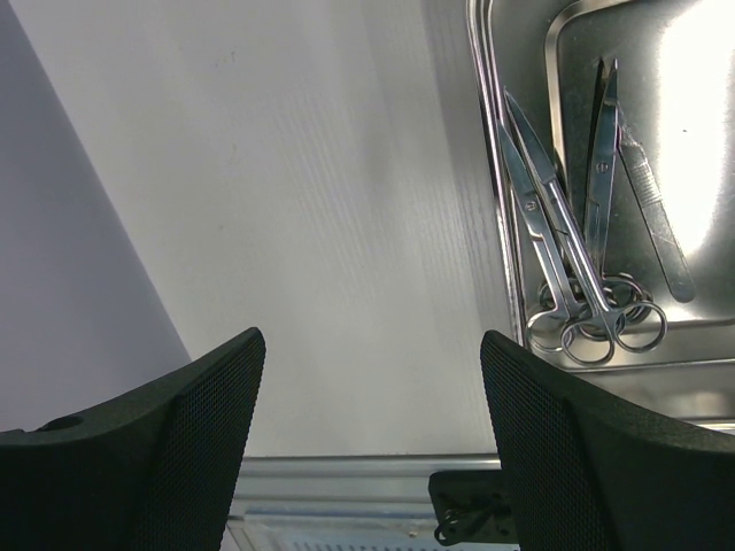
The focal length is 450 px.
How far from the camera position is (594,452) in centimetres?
7.4

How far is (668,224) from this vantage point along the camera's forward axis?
22.5 centimetres

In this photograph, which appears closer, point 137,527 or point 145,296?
point 137,527

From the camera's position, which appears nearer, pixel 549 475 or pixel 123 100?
pixel 549 475

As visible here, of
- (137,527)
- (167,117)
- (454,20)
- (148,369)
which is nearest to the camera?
(137,527)

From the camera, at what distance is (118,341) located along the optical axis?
1.162ft

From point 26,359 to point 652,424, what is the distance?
391mm

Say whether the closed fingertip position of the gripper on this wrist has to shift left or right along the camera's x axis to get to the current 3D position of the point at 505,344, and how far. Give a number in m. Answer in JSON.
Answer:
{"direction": "right", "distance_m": 0.039}

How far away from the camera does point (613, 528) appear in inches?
2.69

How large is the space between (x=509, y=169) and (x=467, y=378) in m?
0.141

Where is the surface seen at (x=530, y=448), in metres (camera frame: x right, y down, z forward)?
(0.036, 0.039, 0.103)

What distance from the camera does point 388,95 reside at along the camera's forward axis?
229mm

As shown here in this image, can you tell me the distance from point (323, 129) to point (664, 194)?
7.01 inches

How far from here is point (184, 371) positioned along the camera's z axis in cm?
10.7

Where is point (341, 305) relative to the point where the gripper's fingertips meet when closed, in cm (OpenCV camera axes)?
(-2.1, -0.3, 14.5)

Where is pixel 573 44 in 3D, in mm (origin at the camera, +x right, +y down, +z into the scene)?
(90, -106, 200)

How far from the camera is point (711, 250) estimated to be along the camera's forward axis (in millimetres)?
226

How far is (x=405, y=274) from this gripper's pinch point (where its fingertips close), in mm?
128

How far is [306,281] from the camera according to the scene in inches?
11.51

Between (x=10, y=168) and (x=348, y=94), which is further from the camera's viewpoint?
(x=10, y=168)

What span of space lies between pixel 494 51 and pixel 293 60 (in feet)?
0.332

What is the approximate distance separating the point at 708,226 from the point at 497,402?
0.562ft

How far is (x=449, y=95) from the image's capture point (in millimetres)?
222

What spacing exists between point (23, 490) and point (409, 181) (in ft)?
0.718

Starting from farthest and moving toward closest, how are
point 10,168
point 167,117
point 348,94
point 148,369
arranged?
point 148,369
point 10,168
point 167,117
point 348,94

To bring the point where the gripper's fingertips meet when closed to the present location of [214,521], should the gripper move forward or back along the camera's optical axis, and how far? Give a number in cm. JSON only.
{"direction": "back", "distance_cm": 4.4}

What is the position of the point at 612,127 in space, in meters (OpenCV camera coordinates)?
(0.112, -0.071, 0.210)
